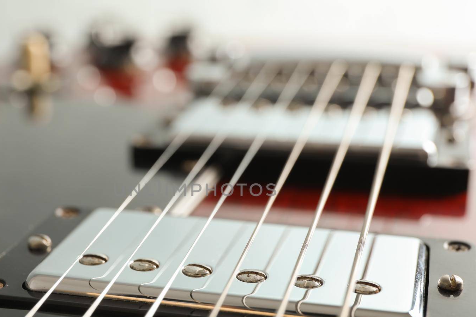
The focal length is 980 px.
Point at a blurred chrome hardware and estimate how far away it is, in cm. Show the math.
Position in the image: (348, 87)
Opposite edges: (187, 76), (467, 90)
Size in pixels = √((467 − 187)² + (90 − 76)²) = 280 px
True size ≈ 8.9 cm
Distance from the camera = focal length × true size ÷ size in pixels = 980 × 8.9 ÷ 280 = 31.1 cm
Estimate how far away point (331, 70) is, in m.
0.326
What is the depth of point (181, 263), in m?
0.202
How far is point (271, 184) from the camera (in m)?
0.256
